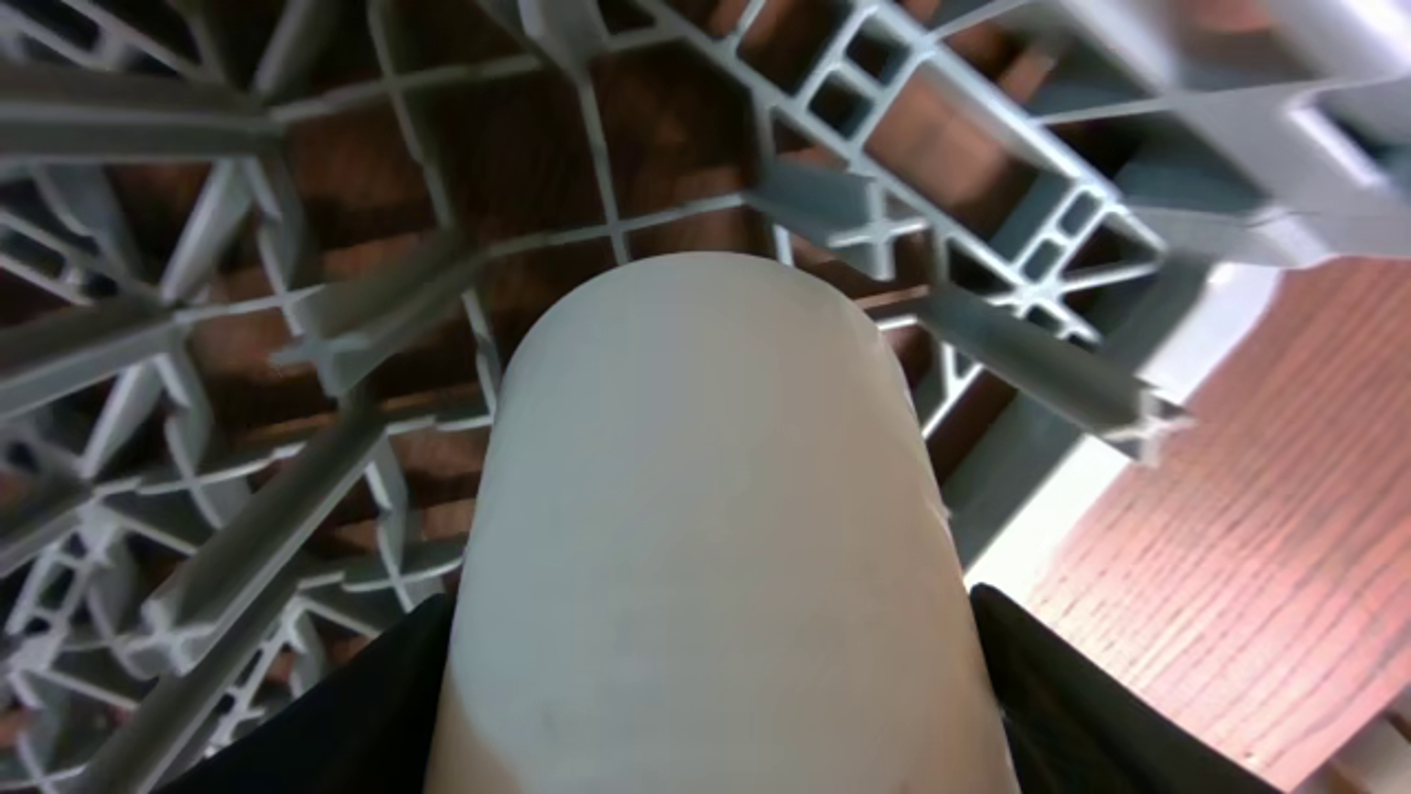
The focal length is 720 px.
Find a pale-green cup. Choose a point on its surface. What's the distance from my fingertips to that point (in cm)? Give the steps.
Where the fingertips would meet: pixel (697, 656), depth ≈ 9.5 cm
Pale-green cup: pixel (706, 508), depth ≈ 7.3 cm
Forward = object depth - fingertip depth = 7.3 - 9.5 = -2.2 cm
Right of the fingertips ≈ 0.1 cm
Down from the fingertips ≈ -2.3 cm
Total distance = sqrt(forward^2 + right^2 + down^2) = sqrt((-2.2)^2 + 0.1^2 + (-2.3)^2) = 3.2 cm
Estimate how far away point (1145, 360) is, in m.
0.173
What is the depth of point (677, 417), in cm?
7.9
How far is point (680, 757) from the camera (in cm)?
6.1
